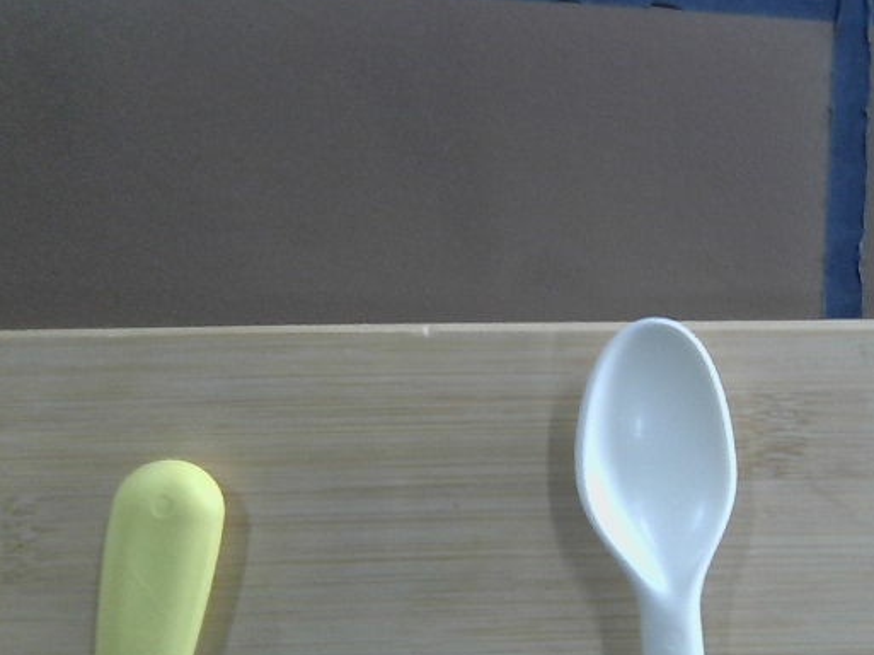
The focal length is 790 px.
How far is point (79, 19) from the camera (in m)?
0.186
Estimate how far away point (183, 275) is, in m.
0.184
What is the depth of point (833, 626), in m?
0.171
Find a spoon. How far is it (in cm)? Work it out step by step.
Pixel: (162, 541)
Endpoints: (99, 597), (203, 615)
Size in the image = sqrt((203 - 99)**2 + (615 - 597)**2) = 106 px
True size ~ 2.1 cm
Depth = focal length * true size / size in the image = 790 * 2.1 / 106 = 15.7 cm
